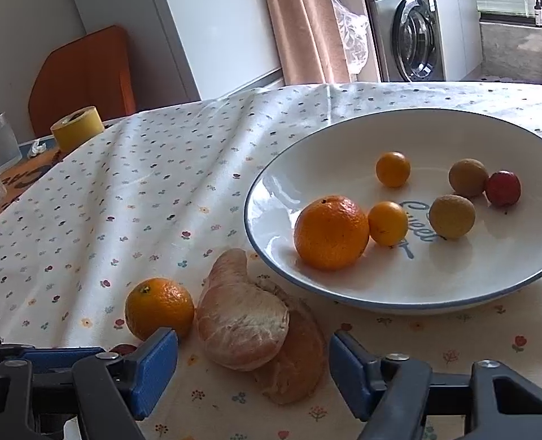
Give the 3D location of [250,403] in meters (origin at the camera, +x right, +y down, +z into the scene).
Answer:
(-0.009, 0.086, 0.185)

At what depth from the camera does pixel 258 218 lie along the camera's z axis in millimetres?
251

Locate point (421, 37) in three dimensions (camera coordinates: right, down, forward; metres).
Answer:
(0.716, -0.866, 1.773)

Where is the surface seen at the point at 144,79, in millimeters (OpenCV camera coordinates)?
(-374, -424, 1177)

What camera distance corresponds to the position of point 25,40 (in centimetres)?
115.6

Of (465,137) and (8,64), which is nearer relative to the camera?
(465,137)

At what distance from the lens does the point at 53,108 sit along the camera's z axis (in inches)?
47.09

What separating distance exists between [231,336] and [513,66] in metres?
2.868

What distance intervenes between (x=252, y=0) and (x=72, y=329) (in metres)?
1.145

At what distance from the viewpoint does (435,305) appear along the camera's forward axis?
15.9 centimetres

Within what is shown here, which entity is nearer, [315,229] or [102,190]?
[315,229]

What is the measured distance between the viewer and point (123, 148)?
0.506 m

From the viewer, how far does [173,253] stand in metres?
0.299

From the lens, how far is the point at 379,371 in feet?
0.304

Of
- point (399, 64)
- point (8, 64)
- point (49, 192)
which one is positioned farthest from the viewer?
point (399, 64)

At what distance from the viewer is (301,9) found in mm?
1166

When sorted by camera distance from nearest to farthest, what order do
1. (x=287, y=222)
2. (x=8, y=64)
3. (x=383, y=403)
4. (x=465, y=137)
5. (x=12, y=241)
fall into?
1. (x=383, y=403)
2. (x=287, y=222)
3. (x=465, y=137)
4. (x=12, y=241)
5. (x=8, y=64)

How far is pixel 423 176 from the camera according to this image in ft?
0.956

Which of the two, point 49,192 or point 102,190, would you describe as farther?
point 49,192

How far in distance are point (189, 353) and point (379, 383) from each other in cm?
15.3

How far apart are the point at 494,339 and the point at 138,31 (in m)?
1.185

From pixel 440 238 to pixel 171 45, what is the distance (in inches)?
38.59

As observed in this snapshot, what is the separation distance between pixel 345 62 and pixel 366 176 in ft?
3.788
